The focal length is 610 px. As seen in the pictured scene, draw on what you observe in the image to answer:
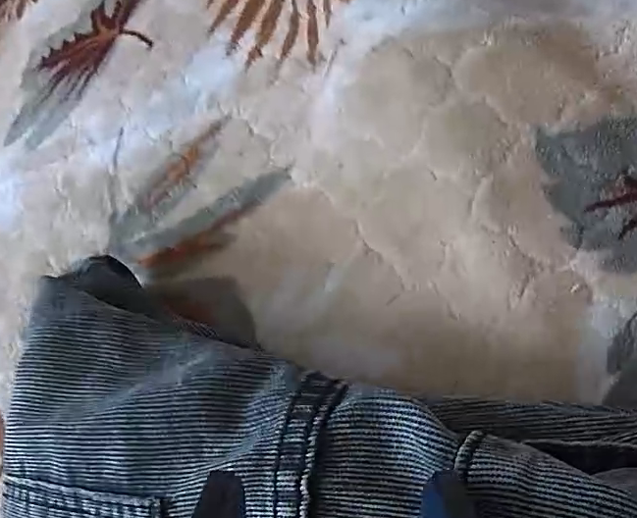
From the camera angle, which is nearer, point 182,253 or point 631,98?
point 631,98

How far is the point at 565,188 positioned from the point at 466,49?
0.176 feet

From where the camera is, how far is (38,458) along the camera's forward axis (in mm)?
174

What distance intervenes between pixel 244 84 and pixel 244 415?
0.517 ft

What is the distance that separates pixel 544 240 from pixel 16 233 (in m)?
0.290

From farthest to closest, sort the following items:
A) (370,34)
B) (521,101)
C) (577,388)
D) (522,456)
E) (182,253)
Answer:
(182,253), (370,34), (521,101), (577,388), (522,456)

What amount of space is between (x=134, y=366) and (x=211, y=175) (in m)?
0.100

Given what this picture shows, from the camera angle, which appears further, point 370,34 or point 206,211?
point 206,211

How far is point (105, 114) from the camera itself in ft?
1.012

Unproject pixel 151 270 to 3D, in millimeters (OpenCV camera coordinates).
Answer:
(-71, 4, 252)

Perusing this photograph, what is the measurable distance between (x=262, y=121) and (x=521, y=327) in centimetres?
13.7

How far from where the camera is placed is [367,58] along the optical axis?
0.196 meters

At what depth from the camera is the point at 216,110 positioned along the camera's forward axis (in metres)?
0.261

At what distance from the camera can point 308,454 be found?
0.450ft

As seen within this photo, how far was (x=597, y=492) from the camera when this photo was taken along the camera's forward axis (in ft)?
0.353

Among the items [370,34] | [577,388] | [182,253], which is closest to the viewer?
[577,388]

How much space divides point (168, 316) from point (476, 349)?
0.118 metres

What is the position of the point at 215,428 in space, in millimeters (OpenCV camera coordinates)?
(-28, 45, 154)

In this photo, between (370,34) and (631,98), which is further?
(370,34)

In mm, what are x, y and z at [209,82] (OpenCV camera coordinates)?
(-51, -83, 271)

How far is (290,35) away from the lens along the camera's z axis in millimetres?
251

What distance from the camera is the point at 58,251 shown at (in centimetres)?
29.5

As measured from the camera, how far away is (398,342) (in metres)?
0.182
